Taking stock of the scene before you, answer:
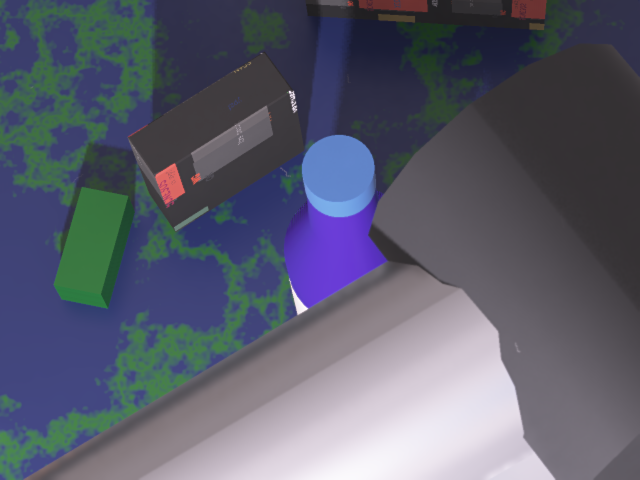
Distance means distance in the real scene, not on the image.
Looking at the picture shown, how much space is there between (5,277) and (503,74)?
0.947 feet

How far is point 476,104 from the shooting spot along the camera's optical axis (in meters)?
0.580

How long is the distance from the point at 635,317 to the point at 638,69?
560 millimetres

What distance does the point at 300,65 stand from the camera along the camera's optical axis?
3.643 ft

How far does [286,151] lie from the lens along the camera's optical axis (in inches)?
42.45

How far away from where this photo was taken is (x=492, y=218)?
57.4 cm

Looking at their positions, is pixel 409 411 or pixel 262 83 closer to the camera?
pixel 409 411

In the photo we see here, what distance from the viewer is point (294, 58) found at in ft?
3.649

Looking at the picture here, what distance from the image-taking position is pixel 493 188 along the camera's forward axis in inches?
22.63

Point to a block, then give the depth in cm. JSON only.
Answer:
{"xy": [94, 247], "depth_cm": 105.6}

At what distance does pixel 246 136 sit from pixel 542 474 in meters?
0.402

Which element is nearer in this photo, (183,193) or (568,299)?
(568,299)

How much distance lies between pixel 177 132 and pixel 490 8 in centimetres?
19.2

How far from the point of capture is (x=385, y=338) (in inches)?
23.17

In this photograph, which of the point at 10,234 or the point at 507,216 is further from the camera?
the point at 10,234

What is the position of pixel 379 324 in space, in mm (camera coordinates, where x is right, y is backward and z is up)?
(17, -592, -25)

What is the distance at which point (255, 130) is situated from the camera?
1.032 metres

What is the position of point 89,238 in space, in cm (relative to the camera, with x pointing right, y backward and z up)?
(-12.0, -105.8, 0.1)
